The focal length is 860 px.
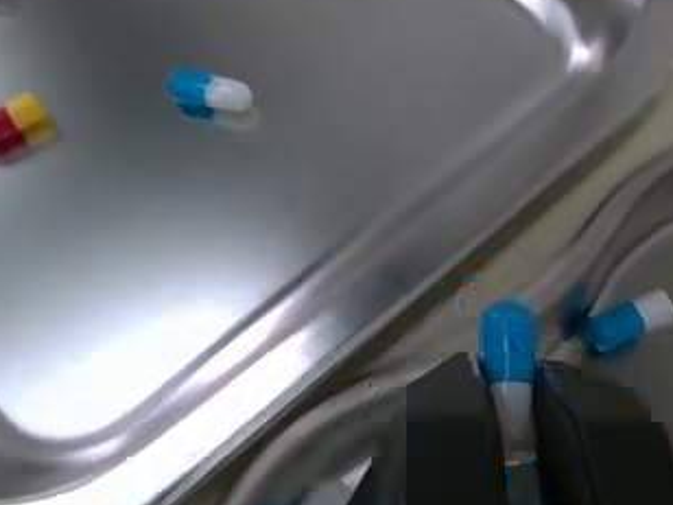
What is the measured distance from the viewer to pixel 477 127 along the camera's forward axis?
8.11 inches

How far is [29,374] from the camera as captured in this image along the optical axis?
7.29 inches

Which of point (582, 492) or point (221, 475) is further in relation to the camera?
point (221, 475)

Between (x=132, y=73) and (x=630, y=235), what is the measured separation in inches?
5.15

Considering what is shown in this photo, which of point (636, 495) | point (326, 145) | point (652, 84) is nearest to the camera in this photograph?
point (636, 495)

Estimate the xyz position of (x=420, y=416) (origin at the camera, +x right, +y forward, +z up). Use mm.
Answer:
(8, 79, -16)

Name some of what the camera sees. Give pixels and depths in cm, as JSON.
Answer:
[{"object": "blue-white capsule", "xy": [505, 337], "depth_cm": 10.1}]

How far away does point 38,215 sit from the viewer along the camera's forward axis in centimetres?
20.7

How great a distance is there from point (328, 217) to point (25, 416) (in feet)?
0.251

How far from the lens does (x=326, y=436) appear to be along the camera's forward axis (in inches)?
5.78

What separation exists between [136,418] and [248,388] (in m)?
0.036

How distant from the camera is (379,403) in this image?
14.9 cm

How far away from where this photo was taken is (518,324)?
0.338 ft

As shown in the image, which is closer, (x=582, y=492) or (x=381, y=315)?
(x=582, y=492)

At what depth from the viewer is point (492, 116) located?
0.207 metres

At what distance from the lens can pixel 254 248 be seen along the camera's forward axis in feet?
0.639

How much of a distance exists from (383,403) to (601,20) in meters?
0.117

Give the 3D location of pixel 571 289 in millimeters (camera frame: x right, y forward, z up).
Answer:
(44, 157, -7)
